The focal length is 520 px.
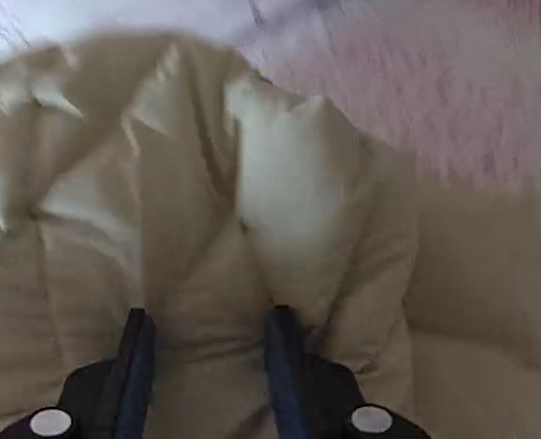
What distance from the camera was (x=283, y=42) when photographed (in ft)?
0.997

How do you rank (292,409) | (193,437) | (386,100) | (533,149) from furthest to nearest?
(386,100) → (533,149) → (193,437) → (292,409)

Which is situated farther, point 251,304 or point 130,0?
point 130,0

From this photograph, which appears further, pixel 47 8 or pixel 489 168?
pixel 47 8

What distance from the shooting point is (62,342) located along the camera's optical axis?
0.128 meters

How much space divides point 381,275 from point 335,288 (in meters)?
0.013

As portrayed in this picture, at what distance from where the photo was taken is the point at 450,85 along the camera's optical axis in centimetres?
23.4

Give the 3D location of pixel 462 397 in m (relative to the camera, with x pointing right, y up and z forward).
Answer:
(0.062, -0.056, 0.151)

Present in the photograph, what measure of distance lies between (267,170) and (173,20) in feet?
0.671

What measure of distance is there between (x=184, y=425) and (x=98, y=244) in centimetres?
5.2

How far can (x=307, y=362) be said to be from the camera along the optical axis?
10.0cm

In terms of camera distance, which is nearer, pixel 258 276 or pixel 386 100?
pixel 258 276

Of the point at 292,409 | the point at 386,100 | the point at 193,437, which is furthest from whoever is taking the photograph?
the point at 386,100

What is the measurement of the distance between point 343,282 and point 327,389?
39 mm

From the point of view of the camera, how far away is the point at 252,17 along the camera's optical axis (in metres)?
0.303

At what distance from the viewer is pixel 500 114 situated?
0.705 feet

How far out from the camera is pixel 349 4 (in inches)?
11.90

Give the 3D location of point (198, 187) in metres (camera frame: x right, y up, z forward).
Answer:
(-0.019, 0.008, 0.134)

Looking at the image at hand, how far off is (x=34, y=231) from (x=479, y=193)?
0.162 metres

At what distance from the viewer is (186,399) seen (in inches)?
4.65

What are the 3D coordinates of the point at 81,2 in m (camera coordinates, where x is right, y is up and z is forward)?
(-0.112, 0.132, 0.279)

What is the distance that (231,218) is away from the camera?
13.5cm

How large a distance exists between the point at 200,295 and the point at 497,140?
0.495 feet
